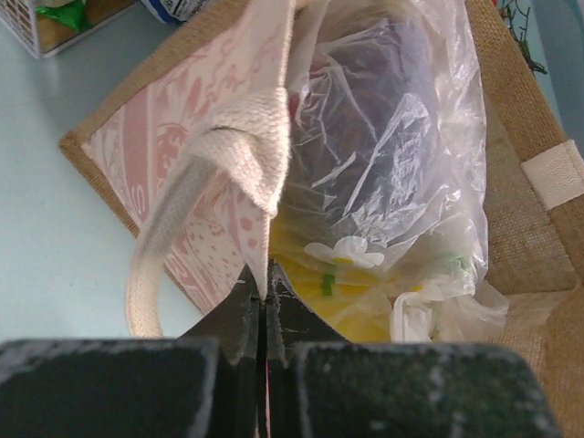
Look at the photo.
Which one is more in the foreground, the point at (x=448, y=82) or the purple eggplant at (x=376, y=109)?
purple eggplant at (x=376, y=109)
